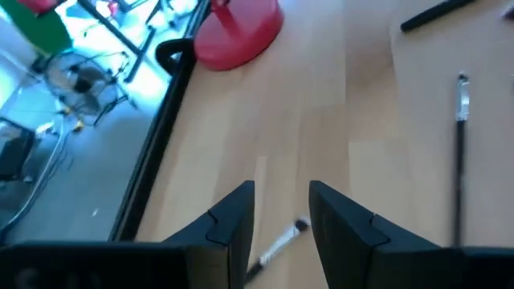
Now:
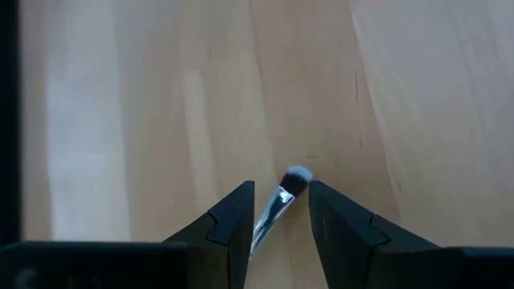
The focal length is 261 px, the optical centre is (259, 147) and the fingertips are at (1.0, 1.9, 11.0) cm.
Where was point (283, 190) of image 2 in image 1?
[294, 228]
